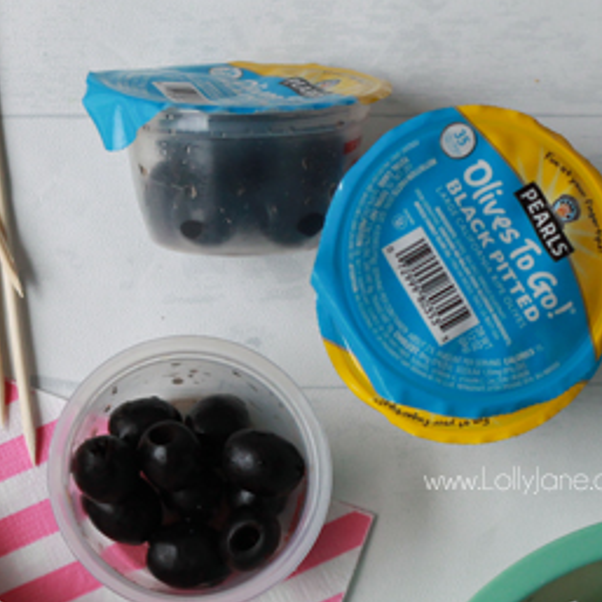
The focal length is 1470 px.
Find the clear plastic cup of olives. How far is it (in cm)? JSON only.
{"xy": [186, 390], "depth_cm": 35.5}
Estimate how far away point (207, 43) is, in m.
0.35
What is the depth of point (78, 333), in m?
0.36
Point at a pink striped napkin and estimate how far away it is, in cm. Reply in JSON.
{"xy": [40, 572], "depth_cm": 35.5}
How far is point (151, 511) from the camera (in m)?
0.33
